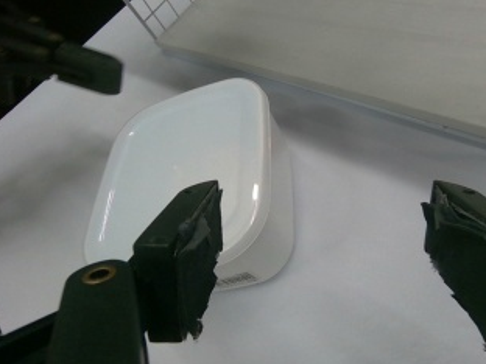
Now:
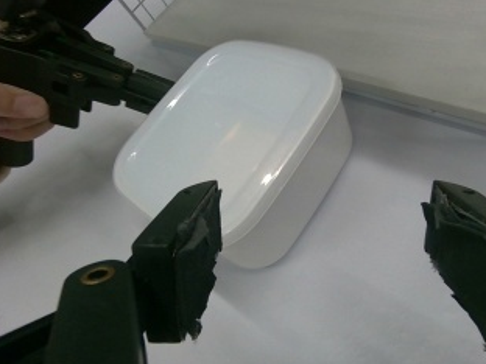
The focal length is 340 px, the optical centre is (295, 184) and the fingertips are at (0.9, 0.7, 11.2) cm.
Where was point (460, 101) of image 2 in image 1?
[471, 118]
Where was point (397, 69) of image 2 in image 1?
[407, 84]
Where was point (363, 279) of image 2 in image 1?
[362, 288]
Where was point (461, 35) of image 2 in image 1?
[472, 53]
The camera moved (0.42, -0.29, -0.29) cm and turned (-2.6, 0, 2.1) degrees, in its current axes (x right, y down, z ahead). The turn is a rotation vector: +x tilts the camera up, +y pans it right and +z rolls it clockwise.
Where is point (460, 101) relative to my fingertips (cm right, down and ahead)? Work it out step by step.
Same point in image 1: (471, 118)
Lens distortion: small
Corrected for the turn = (471, 118) rotated by (2.6, 0, -2.1) degrees = (470, 95)
Disparity in x = 470 - 460 = 10 px
Pixels from centre = 470 - 295 = 175 px
Depth = (focal length * move right - pixels from centre * move ahead) / disparity = (340 * 0.42 - 175 * (-0.29)) / 10 = (142.8 - (-50.75)) / 10 = 193.55 / 10 = 19.4 cm
Right of the camera = (x - centre x) * depth / focal length = (460 - 295) * 19.4 / 340 = 9.4 cm
Down from the camera = (y - centre y) * depth / focal length = (101 - 184) * 19.4 / 340 = -4.7 cm
Offset = (right, down, depth) - fingertips = (9.4, -4.7, 19.4) - (0.9, 0.7, 11.2) = (8.5, -5.4, 8.2) cm
Between the fingers? no
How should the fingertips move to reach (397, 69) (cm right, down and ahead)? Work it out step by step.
Same point in image 1: (407, 84)
Lens distortion: small
Corrected for the turn = (407, 84) rotated by (2.6, 0, -2.1) degrees = (405, 63)
Disparity in x = 405 - 397 = 8 px, too small to triangulate
Estimated depth ≈ 22.8 cm
Right of the camera = (x - centre x) * depth / focal length = (397 - 295) * 22.8 / 340 = 6.8 cm
Down from the camera = (y - centre y) * depth / focal length = (69 - 184) * 22.8 / 340 = -7.7 cm
Offset = (right, down, depth) - fingertips = (6.8, -7.7, 22.8) - (0.9, 0.7, 11.2) = (5.9, -8.4, 11.6) cm
Between the fingers? no
